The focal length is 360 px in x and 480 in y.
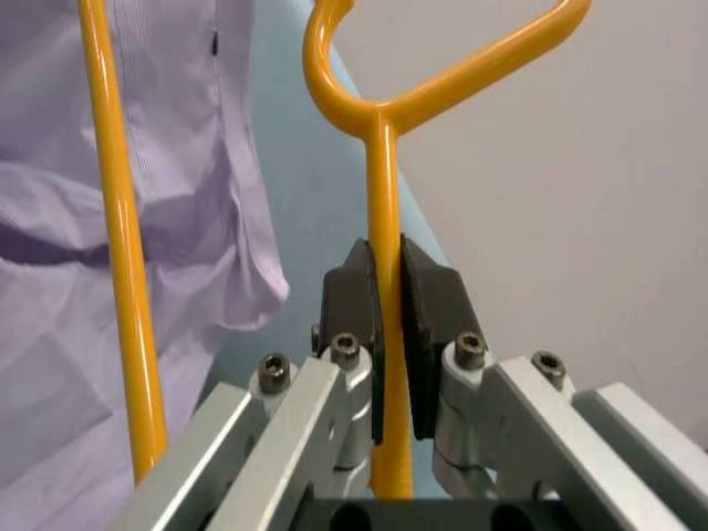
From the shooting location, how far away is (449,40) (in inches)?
26.82

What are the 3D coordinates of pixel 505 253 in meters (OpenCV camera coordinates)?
(0.280, -0.019, 0.645)

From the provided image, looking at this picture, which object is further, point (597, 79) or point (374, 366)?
point (597, 79)

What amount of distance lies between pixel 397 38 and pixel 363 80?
9.0 centimetres

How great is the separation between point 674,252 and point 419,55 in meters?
0.503

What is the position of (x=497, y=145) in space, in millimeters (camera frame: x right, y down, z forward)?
(270, -168, 654)

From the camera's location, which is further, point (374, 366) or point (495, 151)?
point (495, 151)

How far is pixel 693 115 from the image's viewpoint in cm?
57.4

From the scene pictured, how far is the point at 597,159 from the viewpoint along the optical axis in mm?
609

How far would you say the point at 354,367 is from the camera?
86 millimetres

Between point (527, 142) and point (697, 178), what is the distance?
0.850ft

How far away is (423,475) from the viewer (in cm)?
53.2

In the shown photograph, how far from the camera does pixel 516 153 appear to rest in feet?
2.115

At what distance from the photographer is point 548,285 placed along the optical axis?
0.624 m

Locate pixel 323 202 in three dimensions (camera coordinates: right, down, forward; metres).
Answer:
(-0.043, -0.081, 0.598)

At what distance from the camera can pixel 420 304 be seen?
10.1 cm

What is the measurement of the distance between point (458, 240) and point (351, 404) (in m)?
0.622

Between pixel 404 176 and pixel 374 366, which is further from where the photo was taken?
pixel 404 176

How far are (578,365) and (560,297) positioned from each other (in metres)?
0.091

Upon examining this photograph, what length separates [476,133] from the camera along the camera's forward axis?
66.4 cm

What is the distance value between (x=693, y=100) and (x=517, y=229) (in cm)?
30.5
